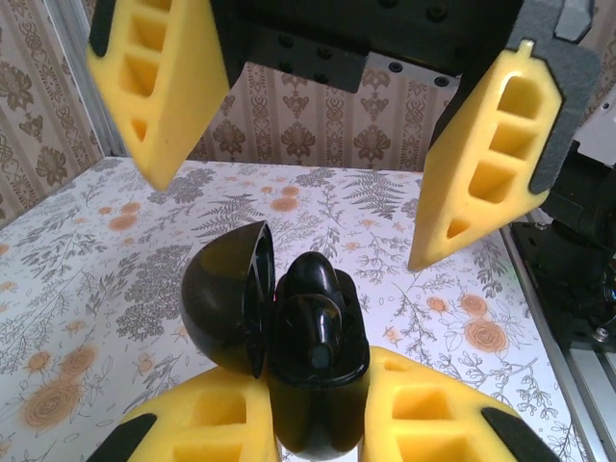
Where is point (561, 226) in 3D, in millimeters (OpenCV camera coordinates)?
(263, -5, 391)

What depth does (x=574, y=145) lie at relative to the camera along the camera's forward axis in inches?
13.45

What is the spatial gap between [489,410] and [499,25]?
106mm

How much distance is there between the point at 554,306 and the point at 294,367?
406 mm

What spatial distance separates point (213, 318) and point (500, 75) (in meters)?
0.093

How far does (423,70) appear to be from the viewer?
5.78 inches

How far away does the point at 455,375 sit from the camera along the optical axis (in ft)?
1.088

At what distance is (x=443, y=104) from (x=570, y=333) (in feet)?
1.380

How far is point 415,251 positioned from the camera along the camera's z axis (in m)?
0.116

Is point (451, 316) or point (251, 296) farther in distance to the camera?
point (451, 316)

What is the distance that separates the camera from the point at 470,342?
360mm

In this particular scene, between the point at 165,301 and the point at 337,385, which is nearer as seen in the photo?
the point at 337,385

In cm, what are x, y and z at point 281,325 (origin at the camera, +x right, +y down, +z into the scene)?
(-0.6, 1.9, 7.4)

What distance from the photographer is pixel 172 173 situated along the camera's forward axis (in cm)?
12.3

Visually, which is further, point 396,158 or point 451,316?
point 396,158

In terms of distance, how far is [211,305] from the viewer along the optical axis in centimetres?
6.5

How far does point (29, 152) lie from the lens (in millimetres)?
622

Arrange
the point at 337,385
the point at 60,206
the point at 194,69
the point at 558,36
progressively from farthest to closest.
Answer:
the point at 60,206
the point at 194,69
the point at 558,36
the point at 337,385

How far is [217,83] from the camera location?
14.0 cm

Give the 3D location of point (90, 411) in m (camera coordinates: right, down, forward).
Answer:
(-0.187, 0.153, 0.315)

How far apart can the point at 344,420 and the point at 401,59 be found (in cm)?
12.9

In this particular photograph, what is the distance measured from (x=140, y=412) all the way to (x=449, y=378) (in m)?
0.057

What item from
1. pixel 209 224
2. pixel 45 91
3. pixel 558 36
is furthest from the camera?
pixel 45 91
